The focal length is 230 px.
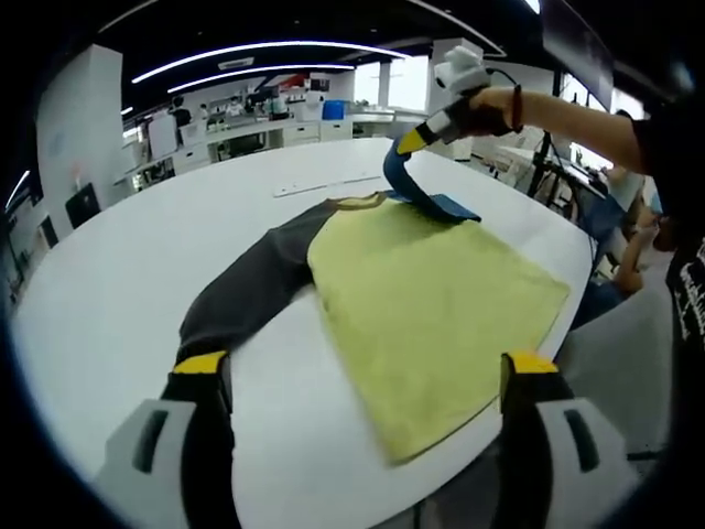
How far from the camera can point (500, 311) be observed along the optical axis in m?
0.26

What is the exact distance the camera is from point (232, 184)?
59.3 centimetres

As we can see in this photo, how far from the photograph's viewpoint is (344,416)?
16.7 cm

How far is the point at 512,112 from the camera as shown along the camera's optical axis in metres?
0.22

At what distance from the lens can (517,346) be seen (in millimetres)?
214

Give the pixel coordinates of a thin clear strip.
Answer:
(329, 187)

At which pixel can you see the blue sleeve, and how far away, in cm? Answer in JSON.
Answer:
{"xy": [408, 187], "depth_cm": 37.4}

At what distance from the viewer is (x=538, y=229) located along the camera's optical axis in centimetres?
44.9

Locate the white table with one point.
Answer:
(121, 254)

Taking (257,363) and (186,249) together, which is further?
(186,249)

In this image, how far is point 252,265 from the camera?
1.003ft

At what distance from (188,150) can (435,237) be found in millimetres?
2335

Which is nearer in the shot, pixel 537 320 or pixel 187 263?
pixel 537 320

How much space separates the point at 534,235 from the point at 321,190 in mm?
519

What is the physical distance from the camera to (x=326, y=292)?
0.27 metres

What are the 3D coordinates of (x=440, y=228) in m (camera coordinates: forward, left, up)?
(0.401, -0.140, 0.056)

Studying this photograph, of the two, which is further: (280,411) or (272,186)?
(272,186)

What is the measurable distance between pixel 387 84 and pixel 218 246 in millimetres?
7189

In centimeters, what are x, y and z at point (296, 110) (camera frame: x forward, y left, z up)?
(215.4, 74.1, 167.5)

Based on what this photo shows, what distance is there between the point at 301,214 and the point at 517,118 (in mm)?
405
